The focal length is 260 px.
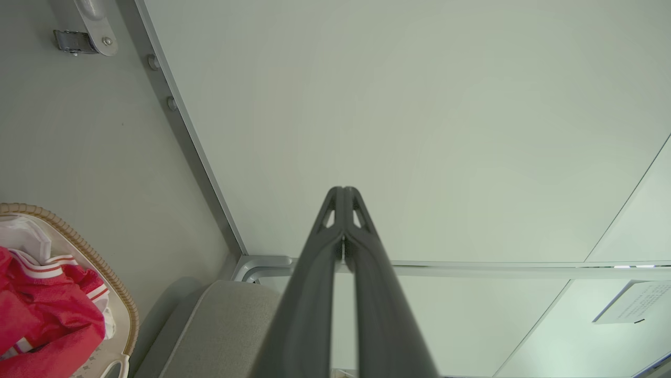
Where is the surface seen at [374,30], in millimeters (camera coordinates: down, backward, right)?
(-284, -479, 71)

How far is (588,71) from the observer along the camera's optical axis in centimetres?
46.7

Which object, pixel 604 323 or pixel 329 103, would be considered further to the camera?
pixel 604 323

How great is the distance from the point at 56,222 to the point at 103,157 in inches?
10.12

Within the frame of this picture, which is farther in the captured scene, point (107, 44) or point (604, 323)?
point (604, 323)

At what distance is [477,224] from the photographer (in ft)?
2.40

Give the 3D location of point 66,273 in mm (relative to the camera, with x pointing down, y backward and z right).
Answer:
(126, -314, -360)

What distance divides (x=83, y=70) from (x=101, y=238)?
1.045 feet

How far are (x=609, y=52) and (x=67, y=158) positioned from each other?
3.293 ft

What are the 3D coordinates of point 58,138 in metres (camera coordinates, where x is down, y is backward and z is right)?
(-0.069, -0.404, -0.473)

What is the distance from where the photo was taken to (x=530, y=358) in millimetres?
1192

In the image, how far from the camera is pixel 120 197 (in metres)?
0.52

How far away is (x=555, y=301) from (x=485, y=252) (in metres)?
0.42

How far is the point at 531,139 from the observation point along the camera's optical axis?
562 millimetres

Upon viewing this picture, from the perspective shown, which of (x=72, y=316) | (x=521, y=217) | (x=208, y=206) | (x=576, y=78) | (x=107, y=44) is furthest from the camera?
(x=208, y=206)

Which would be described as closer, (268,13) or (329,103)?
(268,13)

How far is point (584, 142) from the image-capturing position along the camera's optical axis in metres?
0.55

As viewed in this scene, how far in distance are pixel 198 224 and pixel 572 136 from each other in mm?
999

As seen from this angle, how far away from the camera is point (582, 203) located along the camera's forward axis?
0.65m

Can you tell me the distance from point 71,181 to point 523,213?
102.6 cm

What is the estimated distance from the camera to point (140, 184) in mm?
569

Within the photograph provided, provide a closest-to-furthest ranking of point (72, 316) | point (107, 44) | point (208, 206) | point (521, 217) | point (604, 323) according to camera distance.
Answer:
1. point (72, 316)
2. point (107, 44)
3. point (521, 217)
4. point (208, 206)
5. point (604, 323)

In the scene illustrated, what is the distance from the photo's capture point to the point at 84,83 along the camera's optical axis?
0.45 m
